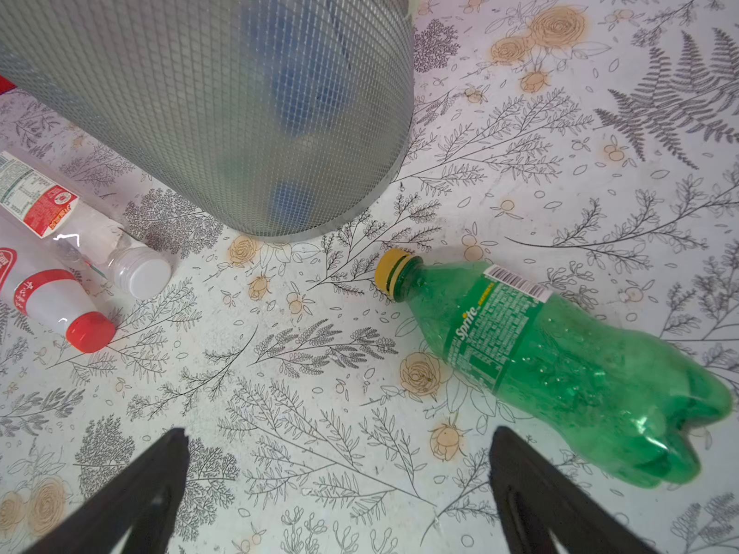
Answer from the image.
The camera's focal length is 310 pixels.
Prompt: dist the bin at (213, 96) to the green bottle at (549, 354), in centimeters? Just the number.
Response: 18.4

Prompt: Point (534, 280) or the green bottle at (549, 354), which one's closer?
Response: green bottle at (549, 354)

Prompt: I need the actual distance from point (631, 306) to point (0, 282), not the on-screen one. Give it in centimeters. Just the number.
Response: 48.3

